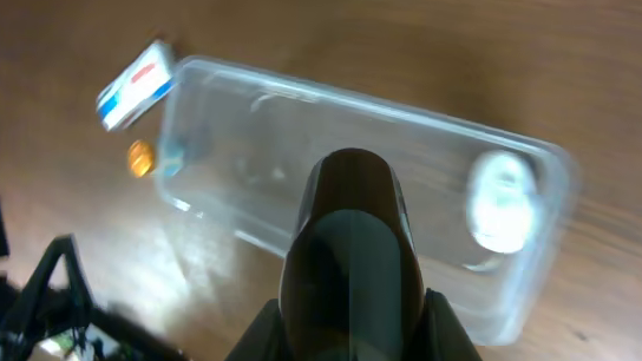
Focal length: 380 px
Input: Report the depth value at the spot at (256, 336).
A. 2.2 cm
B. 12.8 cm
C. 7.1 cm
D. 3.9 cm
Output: C.
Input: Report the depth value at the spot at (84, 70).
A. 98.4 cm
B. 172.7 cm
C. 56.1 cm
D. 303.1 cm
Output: C.
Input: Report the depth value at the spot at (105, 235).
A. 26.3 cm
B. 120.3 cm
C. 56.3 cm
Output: C.
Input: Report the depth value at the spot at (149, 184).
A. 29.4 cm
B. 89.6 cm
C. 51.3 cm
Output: C.
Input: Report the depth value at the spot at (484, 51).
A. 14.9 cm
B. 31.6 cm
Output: B.
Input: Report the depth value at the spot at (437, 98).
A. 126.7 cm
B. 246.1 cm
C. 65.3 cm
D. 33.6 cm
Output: D.
